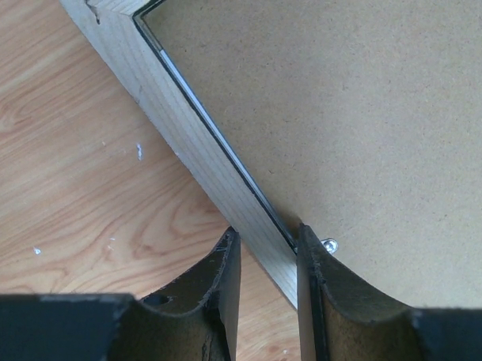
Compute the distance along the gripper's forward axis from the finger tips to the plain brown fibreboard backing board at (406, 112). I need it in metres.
about 0.039 m
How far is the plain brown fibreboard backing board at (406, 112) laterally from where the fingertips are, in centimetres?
right by 5.9 cm
